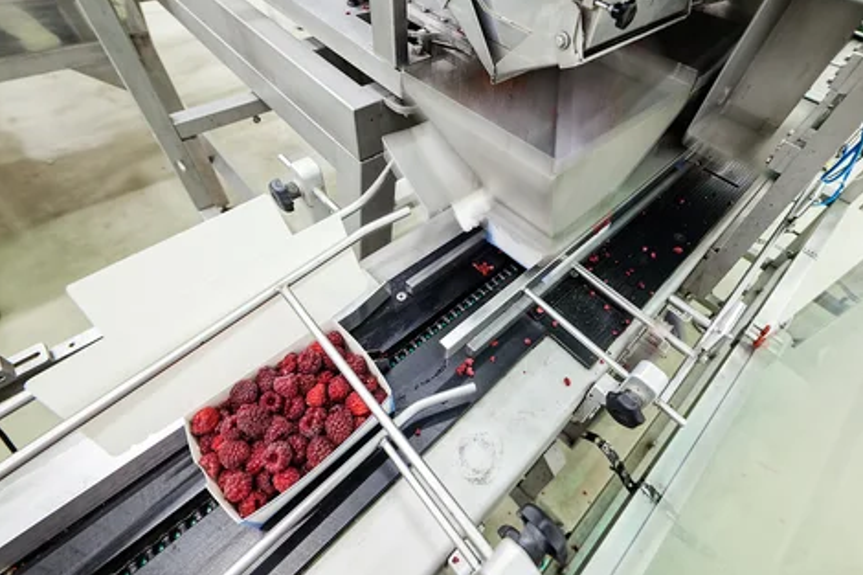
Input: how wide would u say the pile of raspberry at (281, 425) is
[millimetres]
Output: The true width of the pile of raspberry at (281, 425) is 99 mm.
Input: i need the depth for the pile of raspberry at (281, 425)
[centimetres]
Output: The pile of raspberry at (281, 425) lies at roughly 46 cm from the camera.
